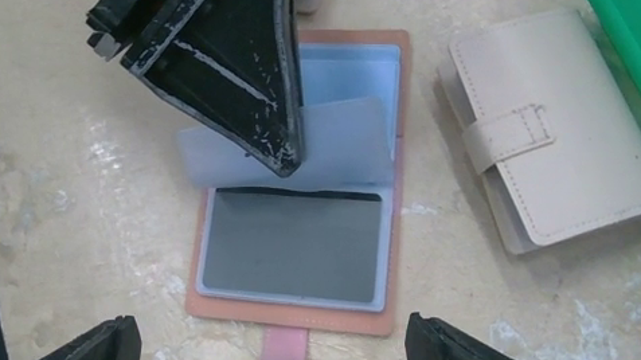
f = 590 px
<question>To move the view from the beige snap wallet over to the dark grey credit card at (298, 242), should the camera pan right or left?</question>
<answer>left</answer>
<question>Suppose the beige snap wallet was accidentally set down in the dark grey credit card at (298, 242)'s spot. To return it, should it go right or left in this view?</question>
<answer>right</answer>
